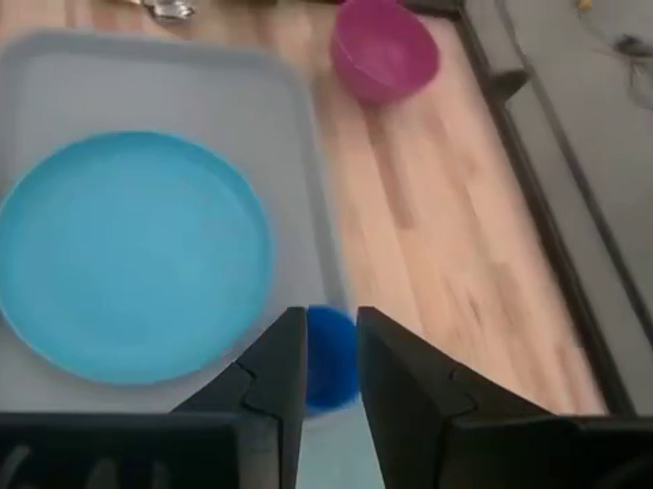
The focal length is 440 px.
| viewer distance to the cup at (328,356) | 15.7 inches |
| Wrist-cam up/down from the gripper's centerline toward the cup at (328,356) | down |
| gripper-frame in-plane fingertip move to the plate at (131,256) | left 6.5 inches; down 4.1 inches |
